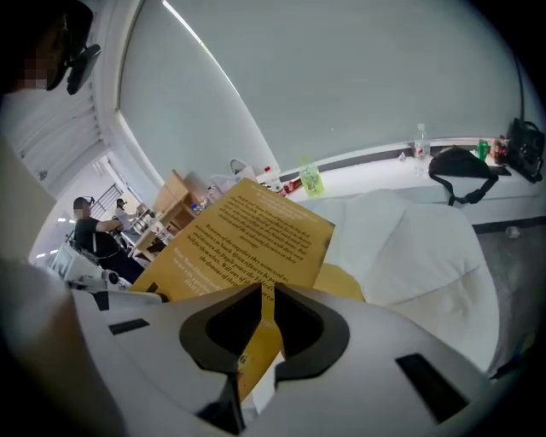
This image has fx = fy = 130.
Work out how far the spot at pixel (380, 155) is from the camera's viewpoint. I need it in inches.
Approx. 22.2 inches
Work out how far the spot at pixel (326, 189) is from the camera's viewpoint. I need it in inches.
Approx. 25.9 inches
Work out how far the spot at pixel (281, 96) is from the camera's viewpoint. I need it in inches.
Approx. 20.2 inches
Work out how far the spot at pixel (382, 163) is from the camera's viewpoint. I need it in inches.
Approx. 22.2 inches
Work out how far the spot at pixel (272, 180) is from the camera's viewpoint. I need it in inches.
Approx. 28.1 inches
Work out how far the spot at pixel (252, 290) is from the camera's viewpoint. I need it in inches.
Approx. 3.6 inches
